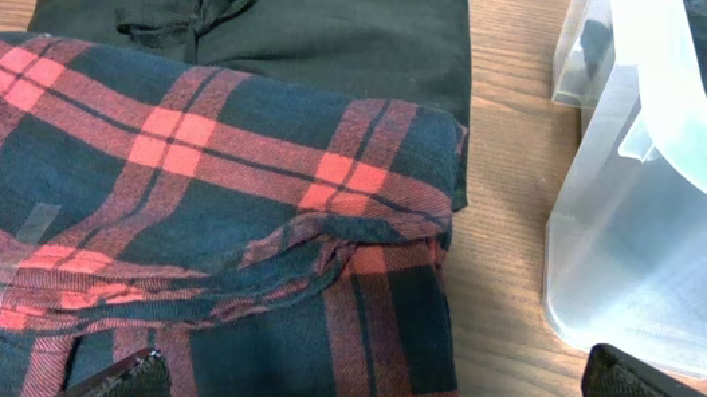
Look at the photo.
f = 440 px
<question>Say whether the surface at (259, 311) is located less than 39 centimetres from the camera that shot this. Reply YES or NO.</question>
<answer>YES</answer>
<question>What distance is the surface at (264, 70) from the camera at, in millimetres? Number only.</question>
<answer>236</answer>
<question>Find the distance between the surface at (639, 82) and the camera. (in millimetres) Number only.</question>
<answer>98</answer>
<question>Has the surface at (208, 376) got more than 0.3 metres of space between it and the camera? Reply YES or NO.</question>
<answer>NO</answer>
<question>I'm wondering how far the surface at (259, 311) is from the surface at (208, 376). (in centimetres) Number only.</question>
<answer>2.9</answer>
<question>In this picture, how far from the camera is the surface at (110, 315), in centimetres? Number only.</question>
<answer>16.1</answer>
